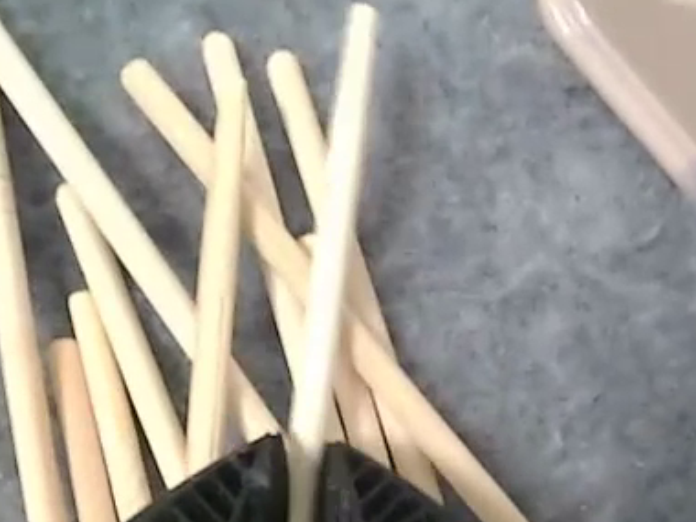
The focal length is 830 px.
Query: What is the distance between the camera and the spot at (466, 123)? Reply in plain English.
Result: The spot at (466, 123) appears at a camera distance of 15.7cm.
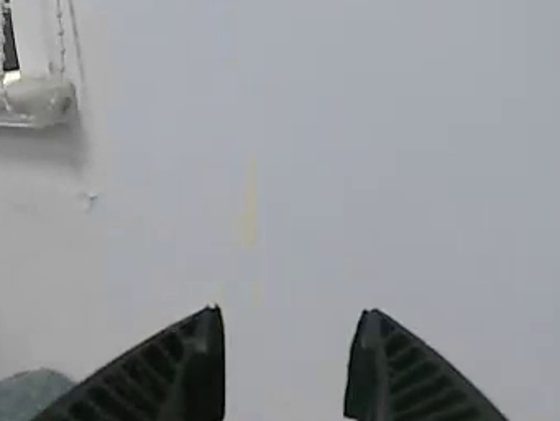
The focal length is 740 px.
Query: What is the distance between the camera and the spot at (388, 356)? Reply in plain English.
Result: The spot at (388, 356) appears at a camera distance of 10.9cm.
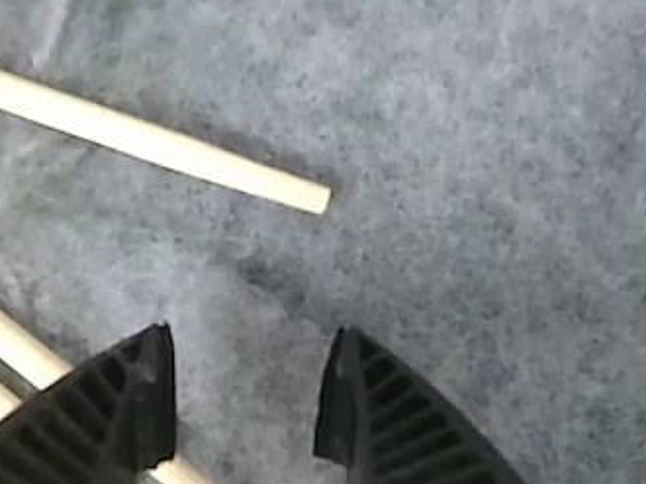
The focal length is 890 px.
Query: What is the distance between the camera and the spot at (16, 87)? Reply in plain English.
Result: The spot at (16, 87) appears at a camera distance of 13.7cm.
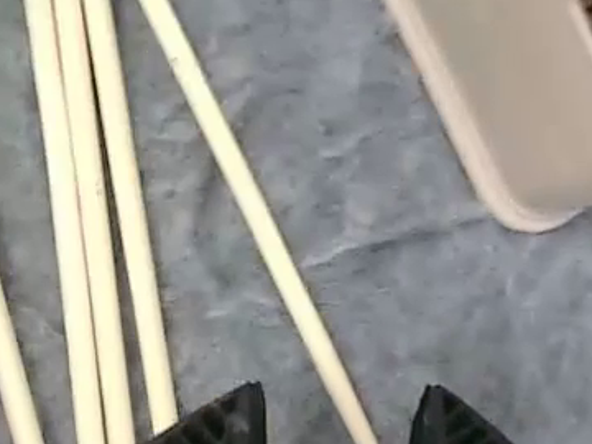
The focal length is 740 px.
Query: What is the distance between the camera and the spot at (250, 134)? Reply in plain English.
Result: The spot at (250, 134) appears at a camera distance of 18.6cm.
